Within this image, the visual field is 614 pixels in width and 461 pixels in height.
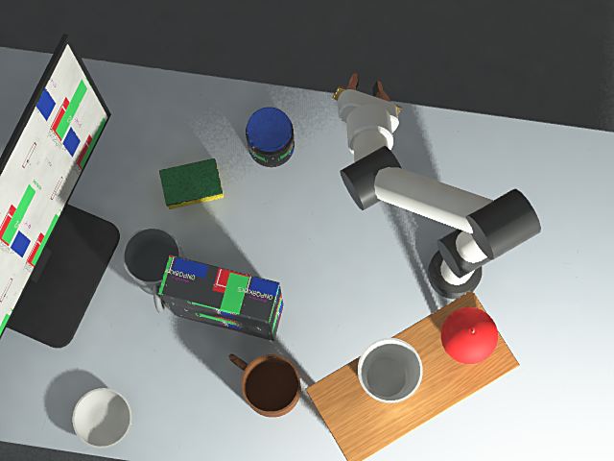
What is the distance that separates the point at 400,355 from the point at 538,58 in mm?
1467

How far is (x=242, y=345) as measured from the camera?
5.987 feet

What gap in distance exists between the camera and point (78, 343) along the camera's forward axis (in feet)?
5.998

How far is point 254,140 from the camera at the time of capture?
1.802 meters

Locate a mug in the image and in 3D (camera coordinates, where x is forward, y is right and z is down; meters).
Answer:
[150, 259], at (1.854, -0.253, 0.047)

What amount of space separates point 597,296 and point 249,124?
2.022ft

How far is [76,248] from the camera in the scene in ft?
6.081

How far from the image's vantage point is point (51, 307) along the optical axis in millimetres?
1832

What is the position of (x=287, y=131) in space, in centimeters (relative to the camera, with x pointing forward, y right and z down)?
(180.5, -3.1, -15.6)

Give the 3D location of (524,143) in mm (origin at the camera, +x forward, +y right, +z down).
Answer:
(1897, 358, -143)

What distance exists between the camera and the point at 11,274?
1.676 metres

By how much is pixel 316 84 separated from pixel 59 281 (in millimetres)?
1141

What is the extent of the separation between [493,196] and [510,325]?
0.212 meters

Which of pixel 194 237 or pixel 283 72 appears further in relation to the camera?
pixel 283 72

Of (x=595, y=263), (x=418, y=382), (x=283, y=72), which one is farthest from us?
(x=283, y=72)

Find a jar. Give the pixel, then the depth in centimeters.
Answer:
(270, 136), 180.3 centimeters

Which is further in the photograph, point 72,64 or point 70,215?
point 70,215

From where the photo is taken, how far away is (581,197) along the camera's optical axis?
1875 mm

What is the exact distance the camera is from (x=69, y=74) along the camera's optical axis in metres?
1.579
